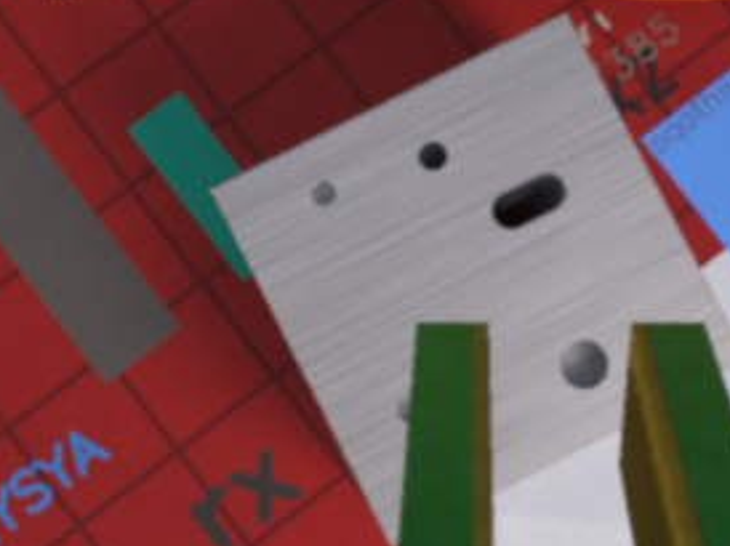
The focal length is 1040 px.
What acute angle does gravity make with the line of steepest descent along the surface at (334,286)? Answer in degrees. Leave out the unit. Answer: 90
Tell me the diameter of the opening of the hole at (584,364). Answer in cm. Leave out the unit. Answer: 1
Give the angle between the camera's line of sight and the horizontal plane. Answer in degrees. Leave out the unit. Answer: 86
